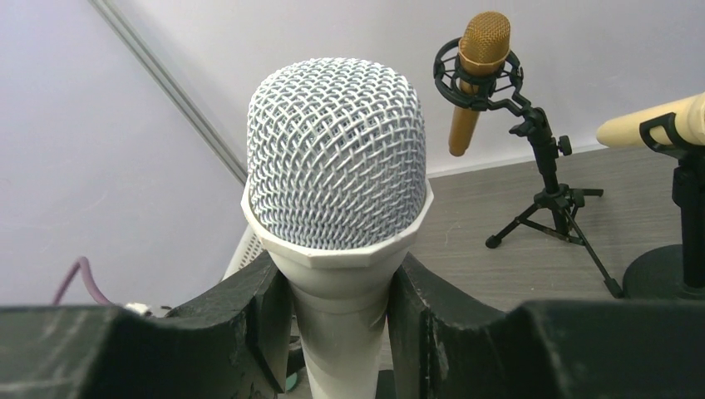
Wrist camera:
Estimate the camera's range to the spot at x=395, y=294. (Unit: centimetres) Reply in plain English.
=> The distance between the lens and the spot at x=395, y=294 is 10.3 centimetres.
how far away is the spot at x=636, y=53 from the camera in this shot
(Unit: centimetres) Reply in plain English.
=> The range from the camera to the spot at x=636, y=53 is 48.8 centimetres.
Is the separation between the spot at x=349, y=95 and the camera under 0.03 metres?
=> No
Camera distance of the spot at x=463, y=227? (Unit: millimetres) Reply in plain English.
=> The z-distance from the camera to the spot at x=463, y=227 is 578 millimetres.
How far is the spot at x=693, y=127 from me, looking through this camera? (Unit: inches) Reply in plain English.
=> The distance from the camera to the spot at x=693, y=127 is 8.6 inches.
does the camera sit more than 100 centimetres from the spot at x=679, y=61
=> No
